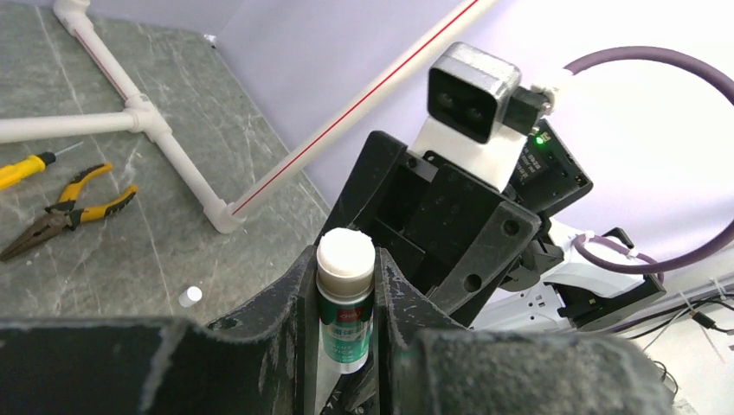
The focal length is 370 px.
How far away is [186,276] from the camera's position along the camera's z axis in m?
0.487

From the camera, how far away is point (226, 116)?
2.392 feet

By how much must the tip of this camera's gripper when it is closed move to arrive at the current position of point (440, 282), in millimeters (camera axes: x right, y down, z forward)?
(47, 23, 60)

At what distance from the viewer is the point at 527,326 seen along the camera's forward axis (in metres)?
0.533

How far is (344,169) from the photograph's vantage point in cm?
87.4

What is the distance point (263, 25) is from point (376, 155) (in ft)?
2.510

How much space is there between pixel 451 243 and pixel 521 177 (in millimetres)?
87

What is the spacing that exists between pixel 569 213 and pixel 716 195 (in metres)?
0.244

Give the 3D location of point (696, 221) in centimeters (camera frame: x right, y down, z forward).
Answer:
(63.1, 2.3, 70.5)

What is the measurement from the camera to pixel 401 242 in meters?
0.219

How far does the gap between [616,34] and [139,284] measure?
2.696 ft

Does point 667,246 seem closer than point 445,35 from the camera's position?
No

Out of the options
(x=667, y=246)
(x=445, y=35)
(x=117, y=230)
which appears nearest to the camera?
(x=445, y=35)

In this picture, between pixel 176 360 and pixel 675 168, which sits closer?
pixel 176 360

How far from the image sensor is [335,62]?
80.3 cm

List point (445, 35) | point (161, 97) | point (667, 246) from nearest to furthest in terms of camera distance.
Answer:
point (445, 35)
point (161, 97)
point (667, 246)

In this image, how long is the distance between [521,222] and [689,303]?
2.442 feet

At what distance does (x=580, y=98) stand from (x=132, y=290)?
78.2 cm

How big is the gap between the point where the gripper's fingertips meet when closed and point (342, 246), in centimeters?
3.7

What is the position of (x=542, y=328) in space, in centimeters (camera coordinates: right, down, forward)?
(25.3, 17.1, 53.3)

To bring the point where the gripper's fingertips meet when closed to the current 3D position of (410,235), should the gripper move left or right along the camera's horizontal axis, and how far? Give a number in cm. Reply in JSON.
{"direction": "right", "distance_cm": 3.2}

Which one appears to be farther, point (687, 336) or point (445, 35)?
point (687, 336)

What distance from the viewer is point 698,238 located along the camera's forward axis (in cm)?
71.3

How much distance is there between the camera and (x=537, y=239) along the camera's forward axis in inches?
13.26

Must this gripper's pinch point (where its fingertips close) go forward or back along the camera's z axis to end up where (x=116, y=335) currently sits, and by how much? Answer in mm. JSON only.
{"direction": "back", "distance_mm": 116}

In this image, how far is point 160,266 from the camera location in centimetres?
46.6

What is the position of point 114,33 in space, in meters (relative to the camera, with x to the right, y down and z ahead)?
(-0.416, -0.293, 0.611)
